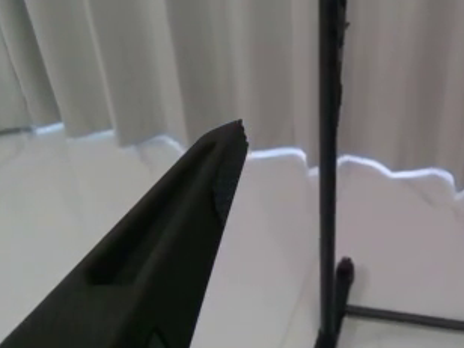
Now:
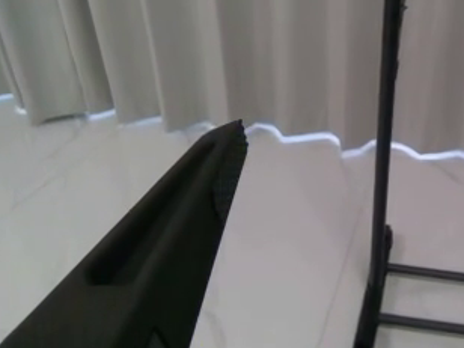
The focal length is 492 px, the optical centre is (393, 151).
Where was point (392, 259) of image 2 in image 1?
[351, 299]
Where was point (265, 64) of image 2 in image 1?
[224, 74]
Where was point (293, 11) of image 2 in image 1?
[251, 18]
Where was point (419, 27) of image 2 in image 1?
[389, 37]
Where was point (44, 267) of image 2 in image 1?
out of view
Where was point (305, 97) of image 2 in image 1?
[268, 110]
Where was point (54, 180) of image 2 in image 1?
out of view
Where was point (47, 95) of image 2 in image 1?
out of view
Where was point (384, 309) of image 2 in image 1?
out of view
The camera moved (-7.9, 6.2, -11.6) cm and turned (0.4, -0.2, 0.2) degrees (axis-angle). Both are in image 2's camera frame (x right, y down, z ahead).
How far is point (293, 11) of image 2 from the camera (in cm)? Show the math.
Same point in image 1: (251, 18)
Lens distortion: small
With the camera's turn undone = (251, 18) rotated by (-0.4, 0.2, -0.2) degrees = (253, 22)
Disparity in x = 253 - 293 = -40 px
Pixels from centre = 253 - 393 = -140 px
Depth = (focal length · move right - pixels from centre · move ahead) / disparity = (492 · (-7.9) - (-140) · (-11.6)) / (-40) = (-3886.8 - 1624) / (-40) = -5510.8 / (-40) = 137.8 cm
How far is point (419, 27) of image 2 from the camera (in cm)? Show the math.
Same point in image 1: (389, 37)
Lens distortion: small
With the camera's turn undone = (389, 37) rotated by (-0.4, 0.2, -0.2) degrees = (390, 41)
Disparity in x = 390 - 419 = -29 px
Pixels from centre = 390 - 393 = -3 px
Depth = (focal length · move right - pixels from centre · move ahead) / disparity = (492 · (-7.9) - (-3) · (-11.6)) / (-29) = (-3886.8 - 34.8) / (-29) = -3921.6 / (-29) = 135.2 cm
